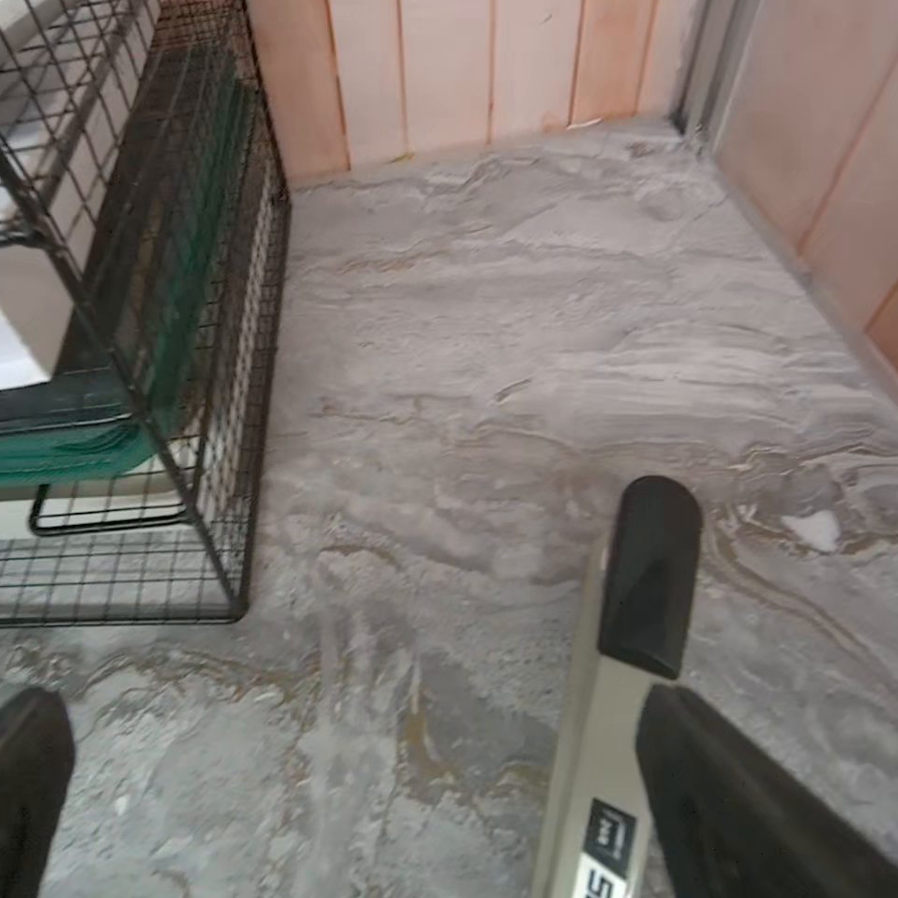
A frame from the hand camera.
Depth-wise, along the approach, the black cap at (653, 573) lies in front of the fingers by 10 cm.
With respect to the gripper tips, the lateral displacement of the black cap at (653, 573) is 10 cm right.
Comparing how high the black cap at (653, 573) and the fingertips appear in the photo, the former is higher.
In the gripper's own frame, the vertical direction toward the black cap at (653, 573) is down.
